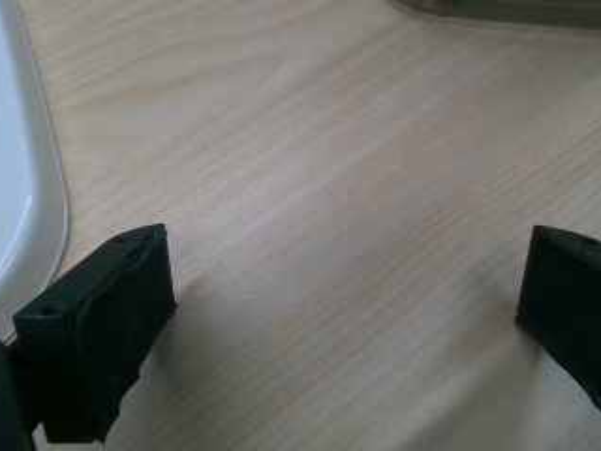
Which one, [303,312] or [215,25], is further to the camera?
[215,25]

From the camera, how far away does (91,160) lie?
0.418 ft

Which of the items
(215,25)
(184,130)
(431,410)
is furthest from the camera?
(215,25)

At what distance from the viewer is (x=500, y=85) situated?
13.8cm

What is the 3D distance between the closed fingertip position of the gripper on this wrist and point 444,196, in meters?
0.04

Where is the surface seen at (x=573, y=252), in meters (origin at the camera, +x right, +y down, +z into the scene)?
(0.051, 0.005, 0.074)

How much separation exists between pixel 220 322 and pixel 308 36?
4.21 inches

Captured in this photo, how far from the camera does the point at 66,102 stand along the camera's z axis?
13.8 cm

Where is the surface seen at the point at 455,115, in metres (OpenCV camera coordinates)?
(0.051, -0.036, 0.132)

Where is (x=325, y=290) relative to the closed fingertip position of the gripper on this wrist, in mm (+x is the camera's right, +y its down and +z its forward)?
(-6, 10, -6)

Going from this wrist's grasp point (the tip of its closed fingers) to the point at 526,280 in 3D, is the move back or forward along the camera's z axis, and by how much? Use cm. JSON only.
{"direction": "back", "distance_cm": 2.8}

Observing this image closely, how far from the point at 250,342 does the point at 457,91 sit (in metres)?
0.10

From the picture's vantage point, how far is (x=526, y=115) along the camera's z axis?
0.13 metres

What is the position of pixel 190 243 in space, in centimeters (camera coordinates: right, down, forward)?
(-3.1, 0.5, 11.5)

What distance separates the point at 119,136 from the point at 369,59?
0.09 meters

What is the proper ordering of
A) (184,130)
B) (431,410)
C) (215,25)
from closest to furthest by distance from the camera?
1. (431,410)
2. (184,130)
3. (215,25)

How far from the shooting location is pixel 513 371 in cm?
9.7

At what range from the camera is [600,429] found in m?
0.09

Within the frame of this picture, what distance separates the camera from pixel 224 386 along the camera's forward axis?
0.321 feet

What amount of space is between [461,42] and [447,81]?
0.069 ft

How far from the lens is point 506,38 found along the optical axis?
5.82 inches

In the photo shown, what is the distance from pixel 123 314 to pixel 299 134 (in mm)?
79

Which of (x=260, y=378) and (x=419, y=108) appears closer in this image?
(x=260, y=378)

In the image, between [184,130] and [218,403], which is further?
[184,130]

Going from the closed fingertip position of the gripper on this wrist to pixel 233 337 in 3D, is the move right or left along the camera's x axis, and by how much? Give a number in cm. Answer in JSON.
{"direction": "left", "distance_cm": 2.9}

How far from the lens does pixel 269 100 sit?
0.14m

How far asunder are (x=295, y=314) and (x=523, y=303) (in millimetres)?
55
